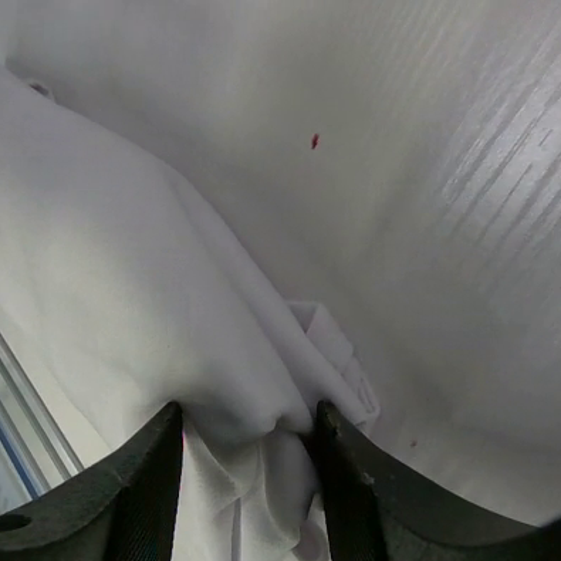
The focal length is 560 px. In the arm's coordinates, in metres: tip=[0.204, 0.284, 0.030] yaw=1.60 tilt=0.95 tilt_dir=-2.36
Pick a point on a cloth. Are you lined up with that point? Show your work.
Cloth: pixel (139, 298)
Spot straight below the gripper: (248, 416)
Gap right in the picture ≈ -0.023 m
Gap up in the picture ≈ 0.031 m
Picture right, in the arm's axes = (cos(yaw), sin(yaw)) = (cos(1.60), sin(1.60)) = (-0.029, 1.000)
Picture up, in the arm's axes = (-sin(yaw), cos(yaw)) = (-1.000, -0.029)
Move = gap right × picture right + gap up × picture up = -0.023 × (-0.029, 1.000) + 0.031 × (-1.000, -0.029) = (-0.030, -0.024) m
Goal = tip + move = (0.204, 0.284) + (-0.030, -0.024) = (0.174, 0.260) m
Length of the move = √((-0.030)² + (-0.024)²) = 0.038 m
Lined up (within 0.02 m)? 0.038 ≥ 0.02, so no
